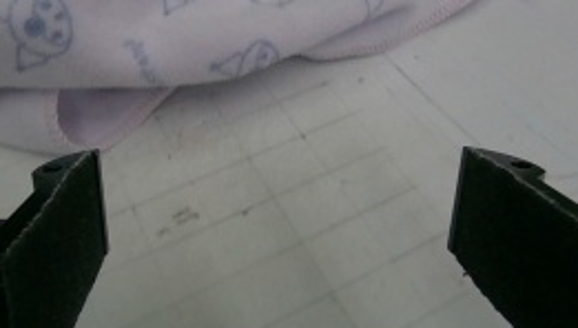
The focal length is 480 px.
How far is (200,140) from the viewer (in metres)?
0.185

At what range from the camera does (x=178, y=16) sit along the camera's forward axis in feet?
0.582

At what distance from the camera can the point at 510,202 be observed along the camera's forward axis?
3.69 inches

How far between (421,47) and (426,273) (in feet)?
0.351

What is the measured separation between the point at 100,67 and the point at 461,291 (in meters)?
0.143

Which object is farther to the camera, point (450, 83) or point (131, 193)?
point (450, 83)

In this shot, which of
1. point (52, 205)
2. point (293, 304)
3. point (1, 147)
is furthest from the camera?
point (1, 147)

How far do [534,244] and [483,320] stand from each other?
0.253ft

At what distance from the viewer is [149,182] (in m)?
0.172

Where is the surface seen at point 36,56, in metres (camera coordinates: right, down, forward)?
(-0.089, -0.038, 0.158)

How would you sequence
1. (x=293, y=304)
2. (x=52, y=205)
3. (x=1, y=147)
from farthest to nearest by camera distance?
(x=1, y=147) → (x=293, y=304) → (x=52, y=205)

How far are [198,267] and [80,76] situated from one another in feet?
0.264

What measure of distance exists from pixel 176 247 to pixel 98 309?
0.103 ft

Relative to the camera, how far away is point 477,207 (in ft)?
0.347

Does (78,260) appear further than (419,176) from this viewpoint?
No

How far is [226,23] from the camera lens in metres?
0.182

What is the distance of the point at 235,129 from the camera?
189 millimetres

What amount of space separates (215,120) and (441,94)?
3.69 inches

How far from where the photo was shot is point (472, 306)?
0.516 feet

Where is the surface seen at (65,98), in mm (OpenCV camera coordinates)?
(-91, -26, 184)

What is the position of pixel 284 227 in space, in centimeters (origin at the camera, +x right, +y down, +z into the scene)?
(-0.2, 2.2, 16.7)

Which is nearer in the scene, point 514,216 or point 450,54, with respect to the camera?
point 514,216

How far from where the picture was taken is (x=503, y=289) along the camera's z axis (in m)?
0.096
